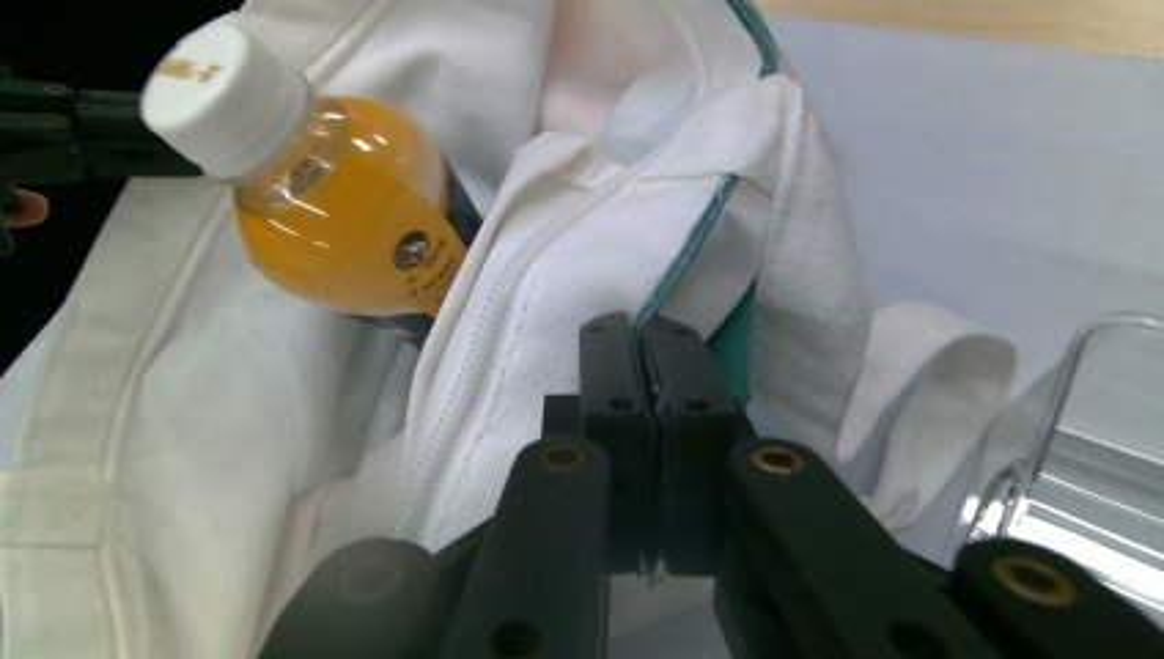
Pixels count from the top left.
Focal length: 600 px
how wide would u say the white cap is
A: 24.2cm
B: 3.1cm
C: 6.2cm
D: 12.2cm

B

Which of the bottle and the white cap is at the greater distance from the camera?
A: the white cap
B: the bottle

B

